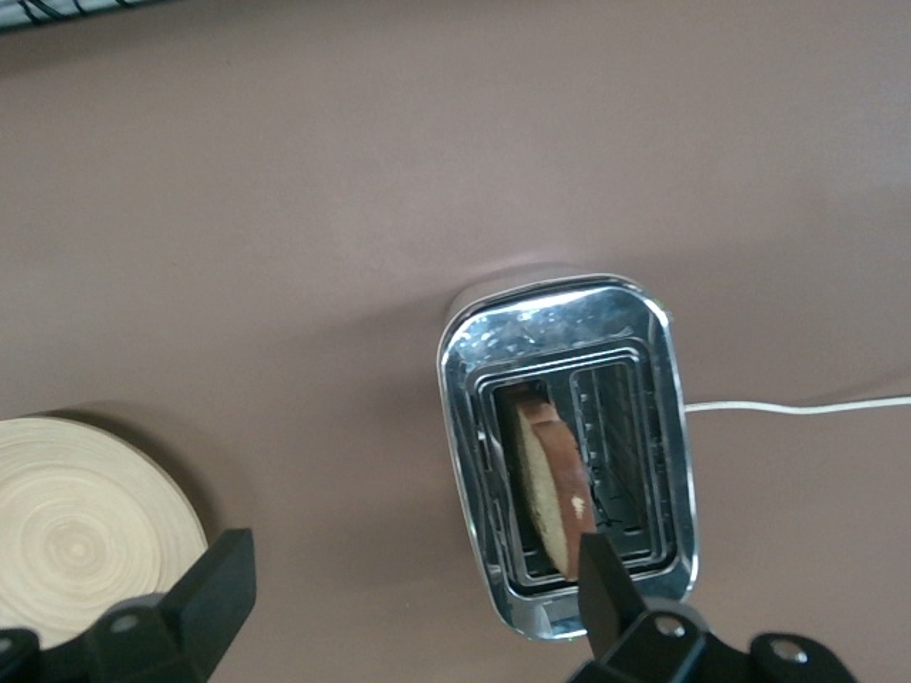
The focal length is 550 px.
1. How far is the bread at (555, 480) displaced sideways from the gripper fingers in inches? Roughly is fine. Reply in plain English.
3 inches to the right or so.
2. Determine the axial distance between the fingertips and the bread at (555, 480). Report lengths in inches. Roughly is fine. Reply in plain English.
It's 6 inches.
